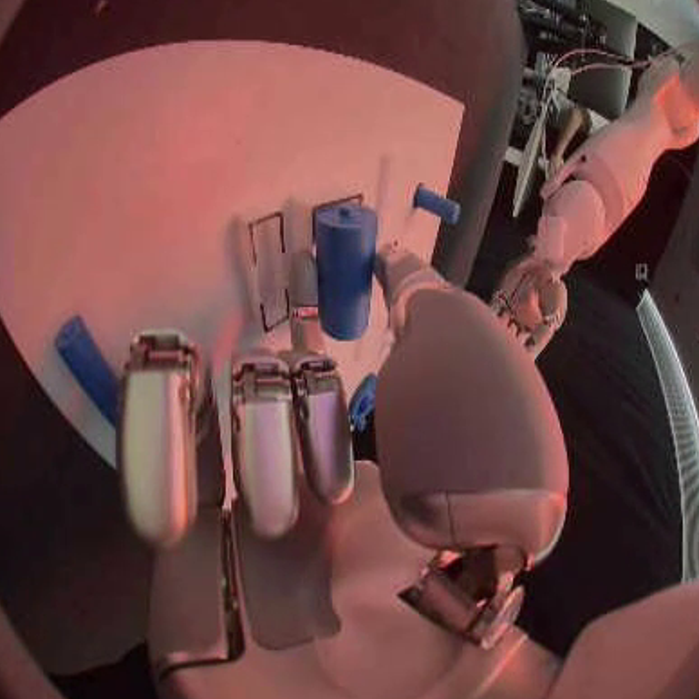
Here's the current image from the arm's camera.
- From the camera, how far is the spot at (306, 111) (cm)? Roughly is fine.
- 10 cm
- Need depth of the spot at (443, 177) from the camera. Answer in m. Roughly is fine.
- 0.25 m
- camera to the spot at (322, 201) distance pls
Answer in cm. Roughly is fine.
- 14 cm
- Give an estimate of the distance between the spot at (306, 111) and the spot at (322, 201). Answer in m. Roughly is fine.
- 0.05 m
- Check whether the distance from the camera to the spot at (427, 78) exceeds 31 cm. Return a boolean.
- false
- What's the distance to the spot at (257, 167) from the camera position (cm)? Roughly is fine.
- 10 cm
